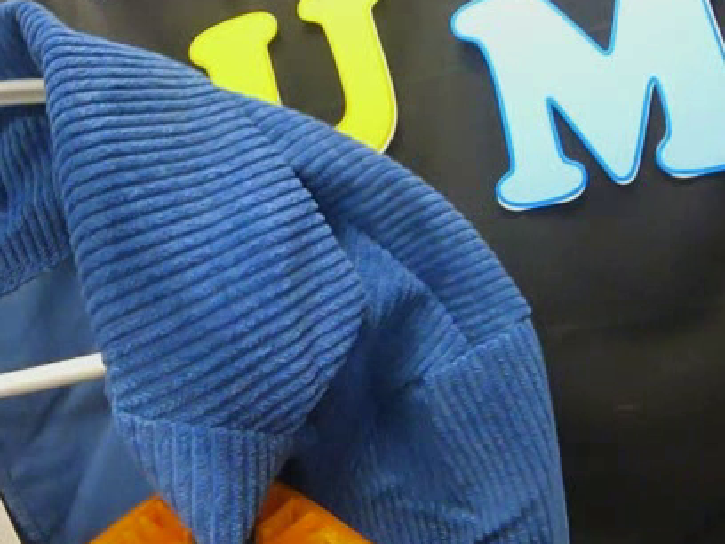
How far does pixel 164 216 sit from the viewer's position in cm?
11.0

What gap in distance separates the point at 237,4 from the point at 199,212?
2.687ft

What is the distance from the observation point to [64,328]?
0.154 meters

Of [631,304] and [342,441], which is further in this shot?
[631,304]

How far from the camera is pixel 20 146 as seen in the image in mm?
139

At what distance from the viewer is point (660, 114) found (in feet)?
2.040

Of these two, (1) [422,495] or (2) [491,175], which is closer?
(1) [422,495]

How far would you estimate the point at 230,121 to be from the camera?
5.13 inches

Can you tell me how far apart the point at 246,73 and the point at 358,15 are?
20.2 cm

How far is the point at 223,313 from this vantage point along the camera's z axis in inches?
4.40

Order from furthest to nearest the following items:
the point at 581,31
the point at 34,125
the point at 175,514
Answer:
the point at 581,31, the point at 34,125, the point at 175,514

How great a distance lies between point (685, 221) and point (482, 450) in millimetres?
636

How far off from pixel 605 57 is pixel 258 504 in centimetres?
70.7

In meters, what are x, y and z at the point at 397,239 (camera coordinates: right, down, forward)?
(0.009, -0.009, 0.143)

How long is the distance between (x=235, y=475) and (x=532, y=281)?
26.27 inches

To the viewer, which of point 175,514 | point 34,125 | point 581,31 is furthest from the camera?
point 581,31

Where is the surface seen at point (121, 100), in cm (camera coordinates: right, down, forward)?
(-5.2, -4.3, 11.2)

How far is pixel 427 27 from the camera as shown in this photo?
70.4 cm

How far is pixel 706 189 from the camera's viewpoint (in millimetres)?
619

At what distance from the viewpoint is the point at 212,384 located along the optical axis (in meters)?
0.110

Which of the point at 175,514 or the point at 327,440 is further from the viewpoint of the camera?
the point at 327,440

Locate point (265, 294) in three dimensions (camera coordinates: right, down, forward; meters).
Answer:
(-0.020, 0.005, 0.118)
